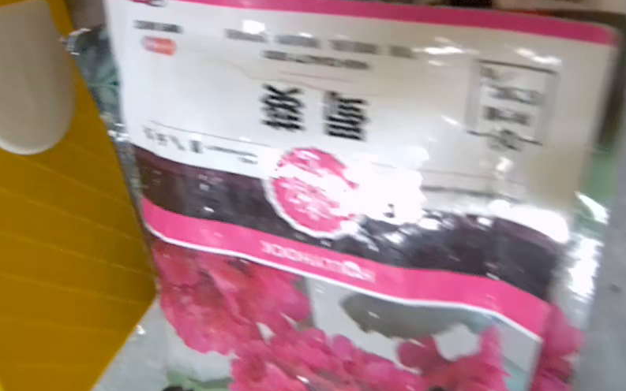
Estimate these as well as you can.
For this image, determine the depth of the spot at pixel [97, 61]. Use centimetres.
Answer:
14.2 centimetres
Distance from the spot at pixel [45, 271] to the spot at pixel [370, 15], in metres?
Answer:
0.120 metres
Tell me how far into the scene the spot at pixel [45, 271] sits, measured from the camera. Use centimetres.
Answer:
15.9 centimetres
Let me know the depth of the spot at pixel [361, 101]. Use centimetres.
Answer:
11.5 centimetres
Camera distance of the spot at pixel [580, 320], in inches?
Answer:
5.2 inches
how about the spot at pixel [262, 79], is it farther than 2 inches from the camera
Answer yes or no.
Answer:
Yes
